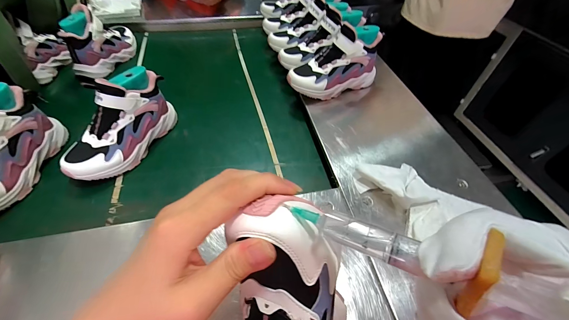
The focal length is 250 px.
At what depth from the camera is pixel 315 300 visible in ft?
0.563

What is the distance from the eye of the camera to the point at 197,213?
0.148 meters

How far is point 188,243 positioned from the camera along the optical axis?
0.144 metres

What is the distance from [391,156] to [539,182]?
1269mm

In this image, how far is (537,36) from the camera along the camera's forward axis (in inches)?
46.17

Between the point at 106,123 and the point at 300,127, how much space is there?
0.399 m

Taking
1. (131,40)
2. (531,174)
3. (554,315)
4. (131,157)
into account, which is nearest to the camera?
(554,315)

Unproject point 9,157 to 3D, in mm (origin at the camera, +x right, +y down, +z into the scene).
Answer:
(-475, -4, 432)

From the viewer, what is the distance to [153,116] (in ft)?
1.736

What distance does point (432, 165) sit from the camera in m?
0.520

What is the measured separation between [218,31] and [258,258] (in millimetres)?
975

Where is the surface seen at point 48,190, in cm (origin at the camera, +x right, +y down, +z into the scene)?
(-44.3, 5.6, 46.8)

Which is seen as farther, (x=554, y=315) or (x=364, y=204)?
(x=364, y=204)

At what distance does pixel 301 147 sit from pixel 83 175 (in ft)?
1.365

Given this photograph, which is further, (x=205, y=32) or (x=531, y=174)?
(x=531, y=174)

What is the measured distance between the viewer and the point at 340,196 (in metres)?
0.447

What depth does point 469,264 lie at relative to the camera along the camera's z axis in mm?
96

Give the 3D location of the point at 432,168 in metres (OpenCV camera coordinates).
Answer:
(0.308, 0.018, 0.518)

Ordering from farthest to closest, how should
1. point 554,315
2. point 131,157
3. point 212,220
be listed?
point 131,157 > point 212,220 > point 554,315

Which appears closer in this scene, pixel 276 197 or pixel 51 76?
pixel 276 197

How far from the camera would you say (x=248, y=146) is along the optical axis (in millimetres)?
575

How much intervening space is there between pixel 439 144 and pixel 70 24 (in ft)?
2.950

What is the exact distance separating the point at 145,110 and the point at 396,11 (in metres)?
1.243
